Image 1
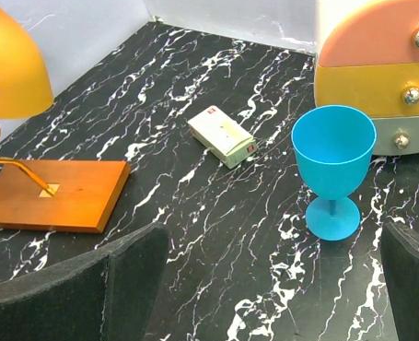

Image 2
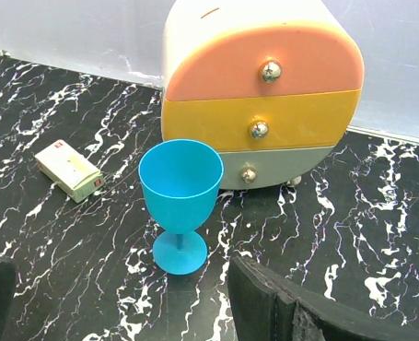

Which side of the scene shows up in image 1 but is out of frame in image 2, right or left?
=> left
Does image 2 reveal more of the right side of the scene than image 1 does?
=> yes
